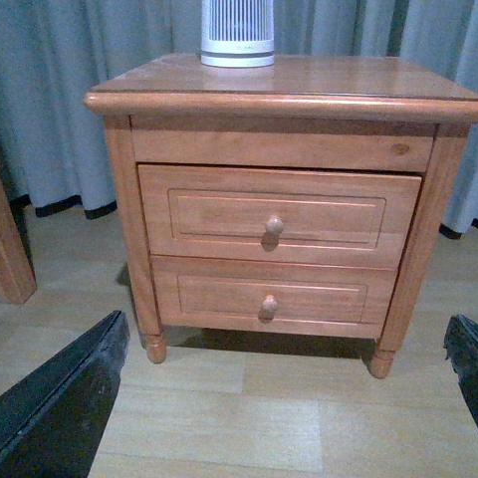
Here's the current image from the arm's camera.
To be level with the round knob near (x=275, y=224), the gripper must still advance 37.5 centimetres.
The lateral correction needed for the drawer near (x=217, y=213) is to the left.
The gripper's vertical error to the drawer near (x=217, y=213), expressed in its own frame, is 15.1 centimetres down.
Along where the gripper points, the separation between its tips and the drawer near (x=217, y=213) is 38.4 centimetres.
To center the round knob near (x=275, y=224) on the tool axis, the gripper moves 2.5 centimetres right and 16.2 centimetres down.
